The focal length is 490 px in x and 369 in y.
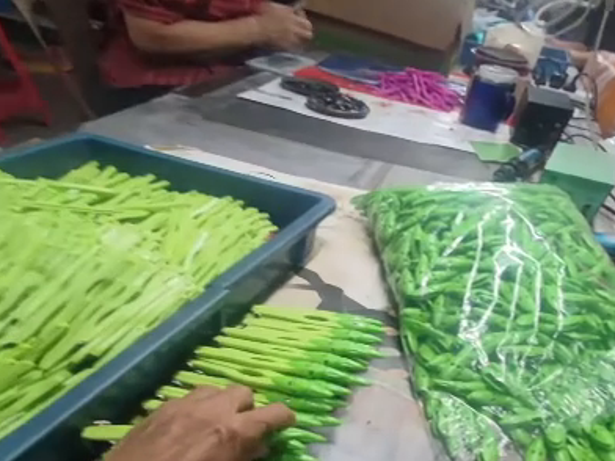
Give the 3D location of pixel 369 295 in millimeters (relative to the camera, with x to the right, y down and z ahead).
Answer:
(60, 83, 488)

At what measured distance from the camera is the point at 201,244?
468 mm

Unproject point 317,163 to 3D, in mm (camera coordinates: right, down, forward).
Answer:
(20, -124, 831)

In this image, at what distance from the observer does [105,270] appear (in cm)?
38.4

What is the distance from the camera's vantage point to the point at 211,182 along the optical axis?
586 millimetres

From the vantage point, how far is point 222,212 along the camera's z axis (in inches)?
20.72

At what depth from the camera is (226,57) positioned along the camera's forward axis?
4.526 feet

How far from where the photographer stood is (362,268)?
1.758 feet

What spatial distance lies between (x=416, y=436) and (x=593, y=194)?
1.630 feet

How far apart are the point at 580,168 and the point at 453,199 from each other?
241mm

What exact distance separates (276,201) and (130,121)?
1.382 ft

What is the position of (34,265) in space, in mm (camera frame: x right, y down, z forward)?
(-180, 37, 380)

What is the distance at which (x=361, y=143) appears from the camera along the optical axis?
946 millimetres

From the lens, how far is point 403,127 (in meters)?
1.052

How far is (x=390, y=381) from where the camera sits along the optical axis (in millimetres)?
369
